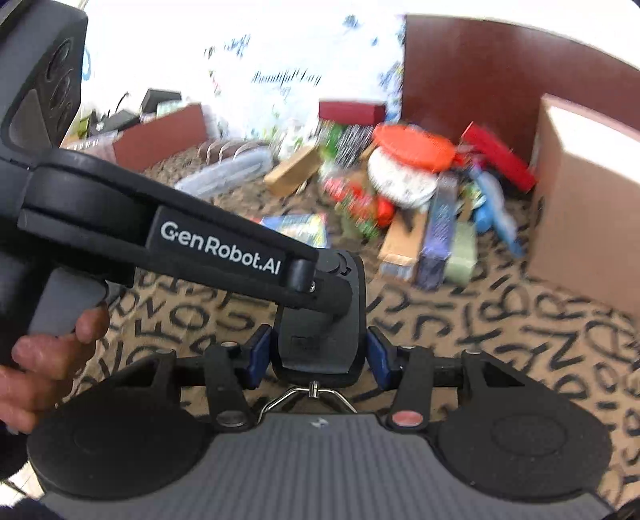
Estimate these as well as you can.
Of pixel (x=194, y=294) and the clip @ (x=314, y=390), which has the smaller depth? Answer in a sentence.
The clip @ (x=314, y=390) is nearer.
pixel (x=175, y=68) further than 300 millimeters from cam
Yep
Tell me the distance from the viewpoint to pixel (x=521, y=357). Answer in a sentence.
That's 158 millimeters.
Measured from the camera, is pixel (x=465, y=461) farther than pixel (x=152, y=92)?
Nope
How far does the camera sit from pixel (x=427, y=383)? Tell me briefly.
Roughly 70 millimeters.
